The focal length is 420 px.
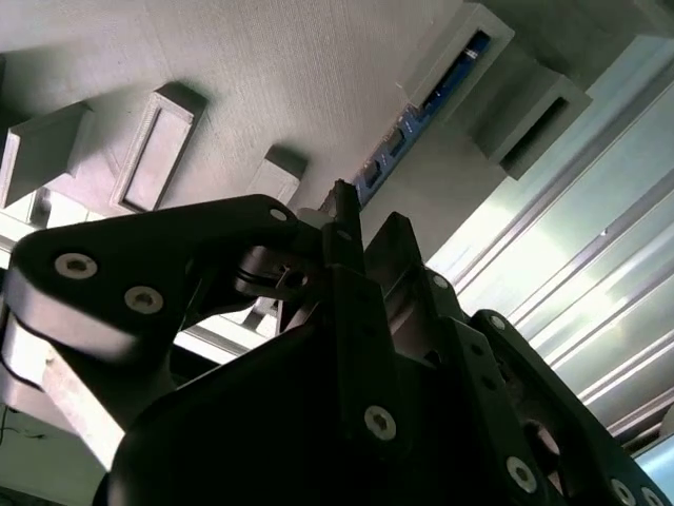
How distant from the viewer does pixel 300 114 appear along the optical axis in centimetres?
16.6

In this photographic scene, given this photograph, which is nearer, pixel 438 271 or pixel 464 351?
pixel 464 351

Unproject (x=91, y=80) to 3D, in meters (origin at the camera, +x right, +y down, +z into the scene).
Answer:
(-0.096, -0.066, 0.163)

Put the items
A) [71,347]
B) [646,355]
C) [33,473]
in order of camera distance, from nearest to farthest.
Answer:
[71,347]
[646,355]
[33,473]

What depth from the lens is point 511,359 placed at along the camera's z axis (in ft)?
0.362

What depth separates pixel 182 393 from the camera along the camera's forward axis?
0.214 feet

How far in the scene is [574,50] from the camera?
148 millimetres

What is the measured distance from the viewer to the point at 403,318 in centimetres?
11.9

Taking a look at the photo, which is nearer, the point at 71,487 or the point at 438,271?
the point at 438,271

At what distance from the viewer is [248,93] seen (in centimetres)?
16.2

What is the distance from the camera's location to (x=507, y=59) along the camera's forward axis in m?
0.151

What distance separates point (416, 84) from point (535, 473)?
0.117m

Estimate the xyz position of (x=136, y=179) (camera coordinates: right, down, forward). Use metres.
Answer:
(-0.084, -0.029, 0.174)

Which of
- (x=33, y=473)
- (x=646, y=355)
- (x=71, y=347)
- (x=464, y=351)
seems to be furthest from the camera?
(x=33, y=473)

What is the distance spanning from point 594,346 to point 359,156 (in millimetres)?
174

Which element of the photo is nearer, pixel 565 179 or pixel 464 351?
pixel 464 351

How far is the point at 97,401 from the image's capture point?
6.5 cm

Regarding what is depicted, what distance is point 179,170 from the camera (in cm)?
18.1

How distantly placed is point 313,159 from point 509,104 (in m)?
0.078

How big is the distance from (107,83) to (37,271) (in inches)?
4.88

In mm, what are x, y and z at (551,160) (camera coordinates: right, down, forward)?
(92, -38, 177)

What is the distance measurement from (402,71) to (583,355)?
19.1cm

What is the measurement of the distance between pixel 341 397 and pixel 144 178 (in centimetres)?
14.4
